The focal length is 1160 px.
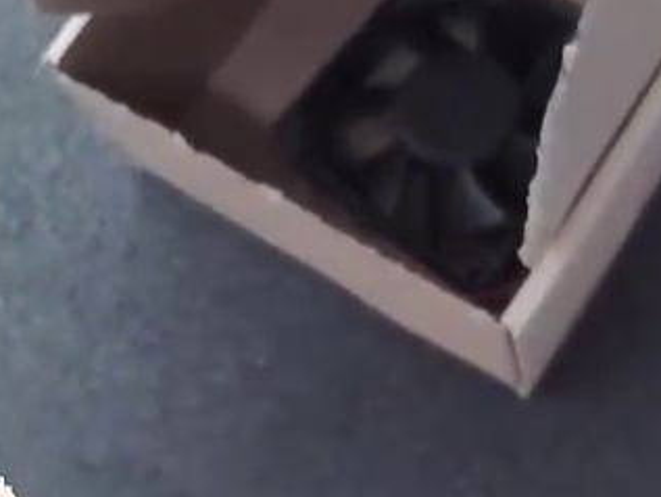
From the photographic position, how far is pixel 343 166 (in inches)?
15.13

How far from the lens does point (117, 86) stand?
1.244 feet

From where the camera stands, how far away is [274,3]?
43.7 centimetres

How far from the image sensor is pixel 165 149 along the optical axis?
1.178 ft

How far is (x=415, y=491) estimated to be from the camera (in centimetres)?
37.3

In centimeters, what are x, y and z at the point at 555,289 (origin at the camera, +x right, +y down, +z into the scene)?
(6.0, 1.1, 30.4)

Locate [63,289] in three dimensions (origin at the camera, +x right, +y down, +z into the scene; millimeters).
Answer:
(-100, 14, 421)

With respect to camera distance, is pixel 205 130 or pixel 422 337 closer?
pixel 422 337

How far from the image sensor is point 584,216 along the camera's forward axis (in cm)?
30.0

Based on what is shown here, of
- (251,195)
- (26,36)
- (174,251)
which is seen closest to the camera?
(251,195)

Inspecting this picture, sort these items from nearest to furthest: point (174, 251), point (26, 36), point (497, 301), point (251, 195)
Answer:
point (251, 195), point (497, 301), point (174, 251), point (26, 36)

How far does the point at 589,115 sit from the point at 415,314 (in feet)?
0.323

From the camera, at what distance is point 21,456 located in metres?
0.404

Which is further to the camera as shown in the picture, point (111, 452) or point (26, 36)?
point (26, 36)

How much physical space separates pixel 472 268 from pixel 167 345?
114mm

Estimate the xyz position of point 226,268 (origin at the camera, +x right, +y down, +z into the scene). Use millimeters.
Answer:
(-37, 7, 410)

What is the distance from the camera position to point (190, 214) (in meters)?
0.420

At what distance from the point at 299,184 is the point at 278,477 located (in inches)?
4.06

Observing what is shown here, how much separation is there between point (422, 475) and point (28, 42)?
243mm

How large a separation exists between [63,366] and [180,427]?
0.171 feet

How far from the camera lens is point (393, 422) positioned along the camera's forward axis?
381 millimetres

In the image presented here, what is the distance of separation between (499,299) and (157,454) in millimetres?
130
